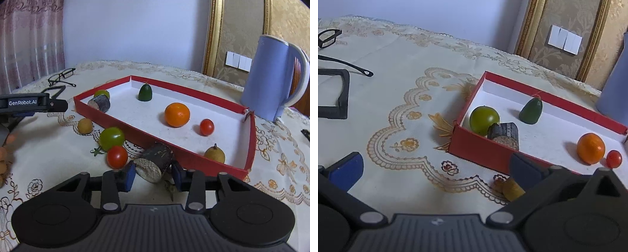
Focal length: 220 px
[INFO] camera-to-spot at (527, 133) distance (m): 0.30
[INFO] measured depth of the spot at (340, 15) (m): 0.80
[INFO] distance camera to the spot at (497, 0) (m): 0.86
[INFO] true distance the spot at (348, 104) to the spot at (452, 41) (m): 0.46
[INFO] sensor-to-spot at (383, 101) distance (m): 0.26
